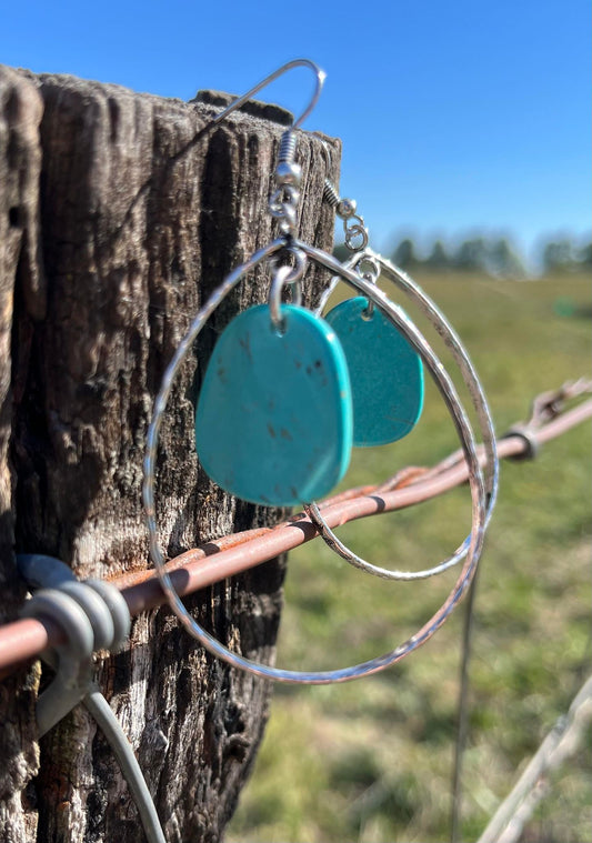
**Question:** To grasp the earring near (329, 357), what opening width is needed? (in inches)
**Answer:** approx. 1.2 inches

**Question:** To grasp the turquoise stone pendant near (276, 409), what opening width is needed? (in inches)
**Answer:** approx. 0.6 inches

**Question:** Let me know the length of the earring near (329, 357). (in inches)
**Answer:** approx. 2.4 inches

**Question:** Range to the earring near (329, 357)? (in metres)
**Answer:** approx. 0.112 metres

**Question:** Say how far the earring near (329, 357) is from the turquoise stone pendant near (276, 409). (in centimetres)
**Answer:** approx. 0.8 centimetres

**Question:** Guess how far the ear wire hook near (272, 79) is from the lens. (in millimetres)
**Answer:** approx. 125 millimetres

